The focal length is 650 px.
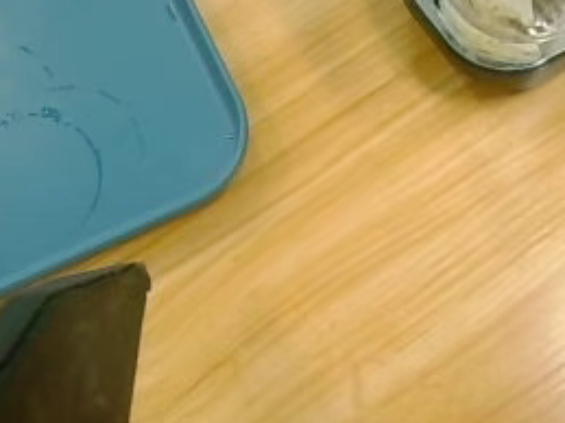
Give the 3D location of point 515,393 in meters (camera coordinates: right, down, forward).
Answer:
(0.092, 0.072, 0.242)

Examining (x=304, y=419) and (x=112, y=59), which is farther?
(x=112, y=59)

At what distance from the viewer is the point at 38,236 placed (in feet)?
0.956

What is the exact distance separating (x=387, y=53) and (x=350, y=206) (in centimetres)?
7.2

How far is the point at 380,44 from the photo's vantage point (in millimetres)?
298

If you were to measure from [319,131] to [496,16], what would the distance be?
0.291 ft

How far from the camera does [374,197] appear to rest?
0.907 feet

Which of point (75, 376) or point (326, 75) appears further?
point (326, 75)

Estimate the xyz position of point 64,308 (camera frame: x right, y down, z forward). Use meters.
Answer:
(-0.031, 0.014, 0.099)

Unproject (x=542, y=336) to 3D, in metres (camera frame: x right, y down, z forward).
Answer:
(0.105, 0.050, 0.247)

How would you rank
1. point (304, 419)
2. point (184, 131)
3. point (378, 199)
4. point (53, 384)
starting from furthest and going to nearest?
point (184, 131) → point (378, 199) → point (304, 419) → point (53, 384)

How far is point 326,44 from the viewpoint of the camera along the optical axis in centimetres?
30.2

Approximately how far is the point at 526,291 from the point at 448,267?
3.4cm

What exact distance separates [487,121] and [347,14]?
0.080 meters

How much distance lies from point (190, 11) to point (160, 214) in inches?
3.59

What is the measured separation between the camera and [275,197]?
0.283 meters

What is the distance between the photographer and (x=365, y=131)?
0.287m

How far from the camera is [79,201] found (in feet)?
0.963

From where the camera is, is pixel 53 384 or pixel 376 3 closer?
pixel 53 384

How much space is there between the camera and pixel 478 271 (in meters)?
0.260

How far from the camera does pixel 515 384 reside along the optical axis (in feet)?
0.796

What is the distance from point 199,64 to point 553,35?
0.150 metres

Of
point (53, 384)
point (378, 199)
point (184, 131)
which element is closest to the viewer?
point (53, 384)
